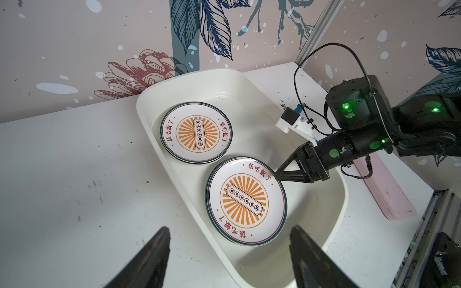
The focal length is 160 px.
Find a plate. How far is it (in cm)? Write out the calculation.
Pixel: (245, 197)
Edge pixels: (205, 201), (286, 201)
Apparent size = 286 - 205 = 81 px
Real size ≈ 18.8 cm
Depth = focal length × real size / apparent size = 160 × 18.8 / 81 = 37.1 cm
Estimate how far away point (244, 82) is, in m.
0.500
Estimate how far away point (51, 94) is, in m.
0.378
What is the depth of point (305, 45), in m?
0.784
